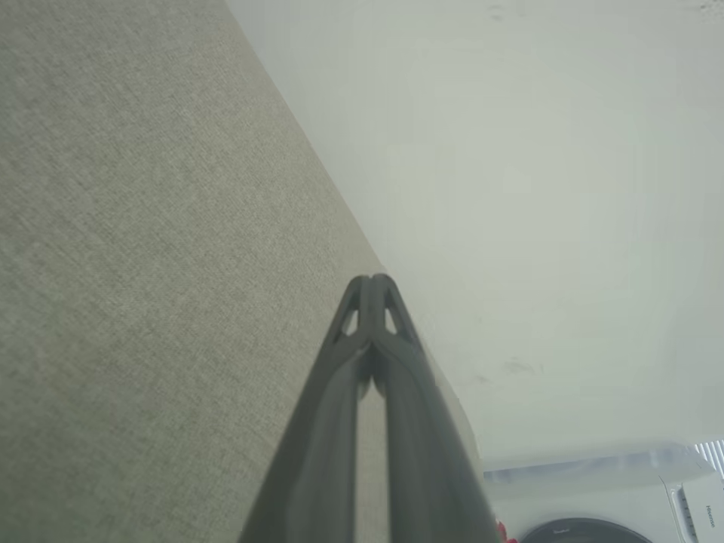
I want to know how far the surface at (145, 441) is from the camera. 158 mm
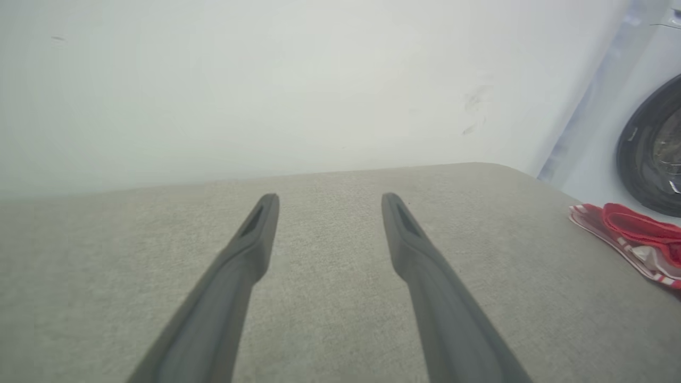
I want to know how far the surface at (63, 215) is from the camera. 263 mm
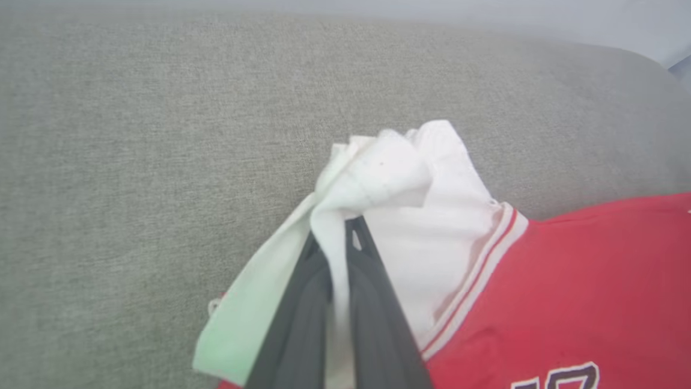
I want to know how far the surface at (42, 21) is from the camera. 188 mm
